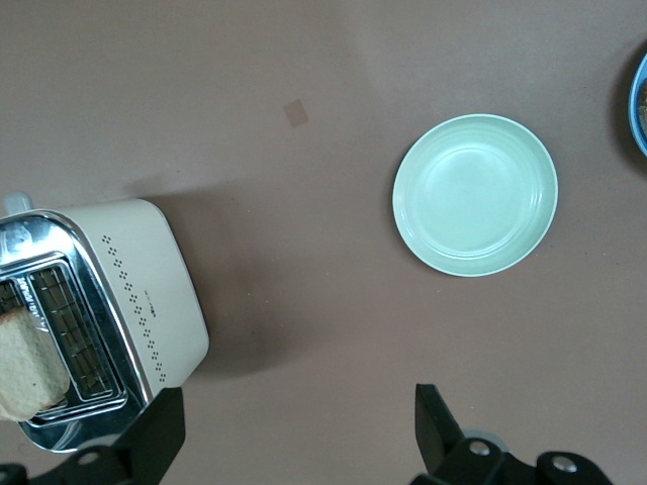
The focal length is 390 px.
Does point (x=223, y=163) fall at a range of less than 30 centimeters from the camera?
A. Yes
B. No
B.
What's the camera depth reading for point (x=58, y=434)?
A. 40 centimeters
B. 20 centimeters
A.
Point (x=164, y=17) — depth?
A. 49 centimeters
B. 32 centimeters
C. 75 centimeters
A.
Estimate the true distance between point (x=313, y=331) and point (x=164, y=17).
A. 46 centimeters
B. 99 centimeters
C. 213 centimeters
A.
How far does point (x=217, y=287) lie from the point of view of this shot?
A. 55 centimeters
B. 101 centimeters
A.
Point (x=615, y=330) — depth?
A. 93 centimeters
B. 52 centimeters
B.
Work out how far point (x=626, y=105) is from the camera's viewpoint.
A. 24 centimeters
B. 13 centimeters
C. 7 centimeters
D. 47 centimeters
D.
